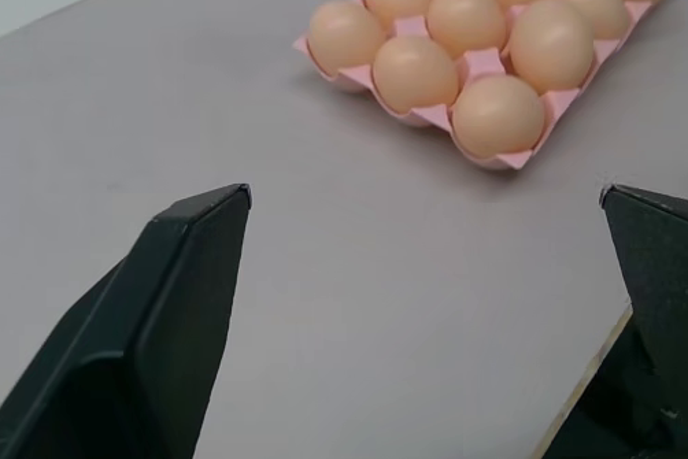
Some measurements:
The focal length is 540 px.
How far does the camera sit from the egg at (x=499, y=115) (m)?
0.232 m

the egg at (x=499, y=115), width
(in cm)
4.1 cm

